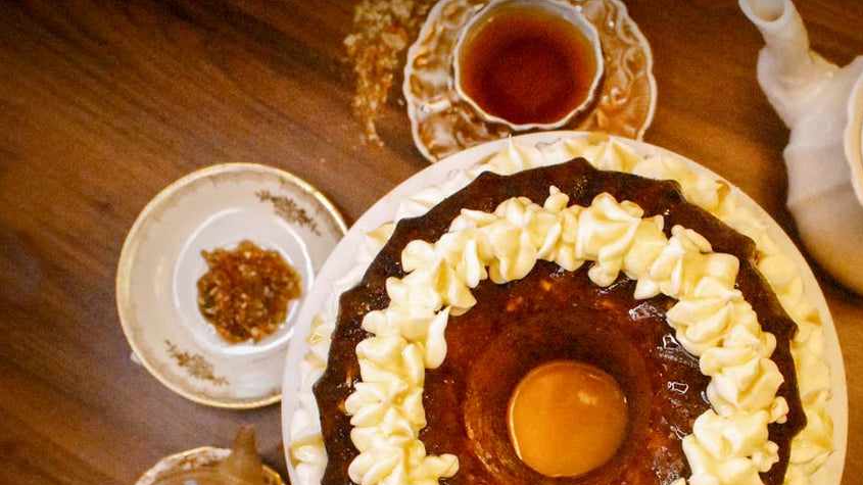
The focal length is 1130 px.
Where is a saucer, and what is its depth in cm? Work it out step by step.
Pixel: (182, 267)
Edge pixels: (169, 388), (266, 165)
Apparent size = sqrt((266 - 169)**2 + (388 - 165)**2) = 243 px
Physical size ~ 15.4 cm
Depth = focal length * physical size / apparent size = 1130 * 15.4 / 243 = 71.6 cm
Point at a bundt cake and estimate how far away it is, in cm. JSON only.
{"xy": [596, 316], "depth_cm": 58.3}
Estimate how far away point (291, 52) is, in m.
0.71
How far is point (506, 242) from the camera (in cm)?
54.0
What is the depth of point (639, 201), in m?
0.56
